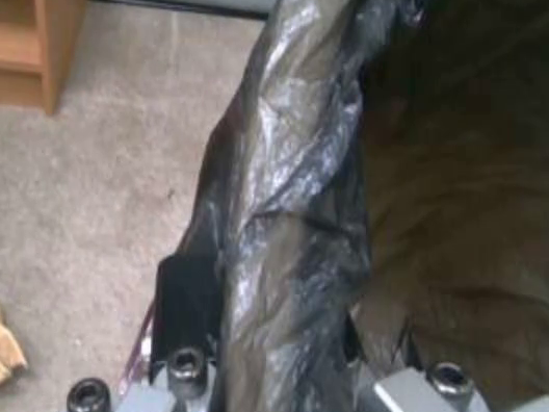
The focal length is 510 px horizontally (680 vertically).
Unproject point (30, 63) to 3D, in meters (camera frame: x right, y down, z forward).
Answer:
(-0.371, -0.164, 0.743)

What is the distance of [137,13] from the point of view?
1009mm

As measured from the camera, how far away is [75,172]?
728 mm

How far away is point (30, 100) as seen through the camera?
78.5cm

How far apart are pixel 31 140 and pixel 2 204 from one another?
107 mm

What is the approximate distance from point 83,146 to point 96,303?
0.246m

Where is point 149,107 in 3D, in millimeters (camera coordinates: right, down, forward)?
(-210, -124, 848)

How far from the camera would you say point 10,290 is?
58.3 cm

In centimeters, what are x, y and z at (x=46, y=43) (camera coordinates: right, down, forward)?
(-33.3, -18.0, 71.6)

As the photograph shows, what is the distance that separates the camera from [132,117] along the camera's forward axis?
825mm

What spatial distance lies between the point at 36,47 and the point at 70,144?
0.432ft

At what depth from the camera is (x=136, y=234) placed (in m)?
0.670

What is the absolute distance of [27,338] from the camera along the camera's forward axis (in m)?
0.547

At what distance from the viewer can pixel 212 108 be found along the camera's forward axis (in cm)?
87.5

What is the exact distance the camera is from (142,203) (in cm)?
71.0

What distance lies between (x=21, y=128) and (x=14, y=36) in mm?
119
